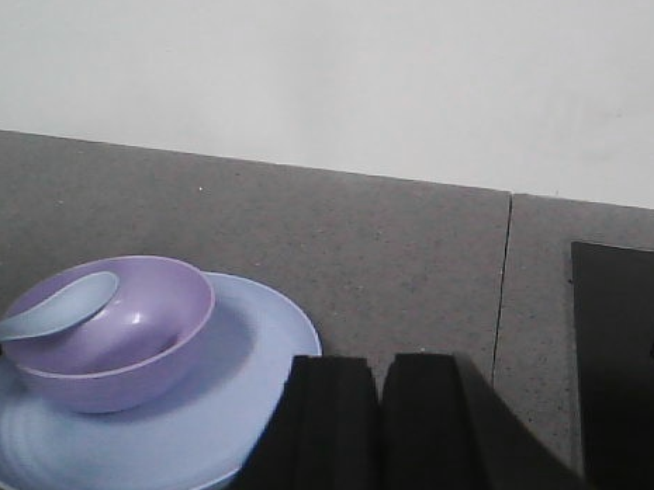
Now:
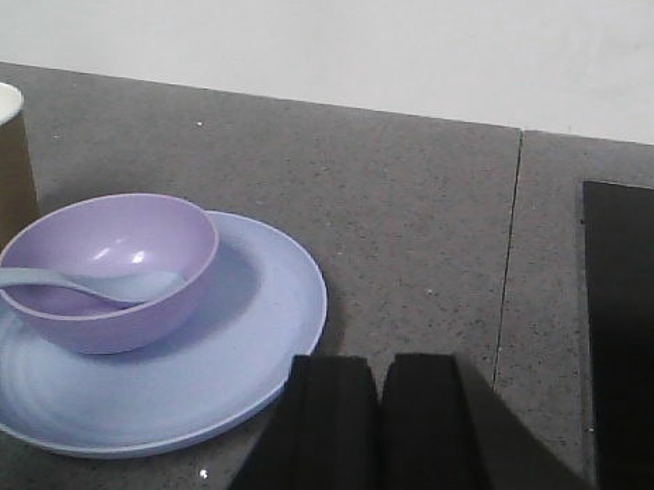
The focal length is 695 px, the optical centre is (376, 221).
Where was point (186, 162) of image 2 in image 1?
[186, 225]
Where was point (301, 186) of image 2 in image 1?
[298, 247]
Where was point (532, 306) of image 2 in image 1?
[523, 364]
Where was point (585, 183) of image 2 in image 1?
[573, 244]
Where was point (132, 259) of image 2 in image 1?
[130, 319]
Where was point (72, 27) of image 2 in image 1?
[79, 98]
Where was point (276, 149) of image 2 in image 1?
[273, 212]
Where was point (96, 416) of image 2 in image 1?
[93, 474]
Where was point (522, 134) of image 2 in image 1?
[512, 197]
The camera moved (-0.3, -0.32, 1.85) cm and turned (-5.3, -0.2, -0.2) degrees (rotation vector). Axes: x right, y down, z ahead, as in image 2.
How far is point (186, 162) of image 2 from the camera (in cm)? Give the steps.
In image 1: (186, 225)
Lens distortion: small
With the camera's turn undone = (186, 225) rotated by (5.3, 0.2, 0.2) degrees = (188, 160)
Parallax in x = 188 − 186 = 2 px, too small to triangulate
Depth ≈ 66.7 cm
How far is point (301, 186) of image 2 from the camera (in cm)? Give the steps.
In image 1: (298, 247)
Lens distortion: small
With the camera's turn undone = (298, 247) rotated by (5.3, 0.2, 0.2) degrees = (300, 182)
Parallax in y = 182 − 186 = -4 px, too small to triangulate
Depth ≈ 63.6 cm
